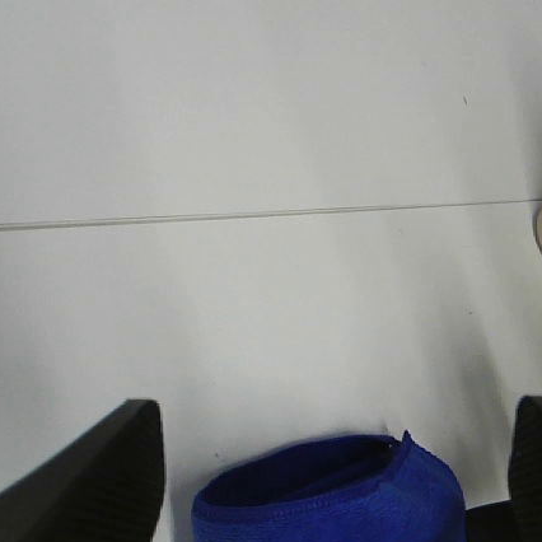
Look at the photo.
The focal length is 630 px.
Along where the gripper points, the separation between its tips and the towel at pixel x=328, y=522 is 0.111 metres.
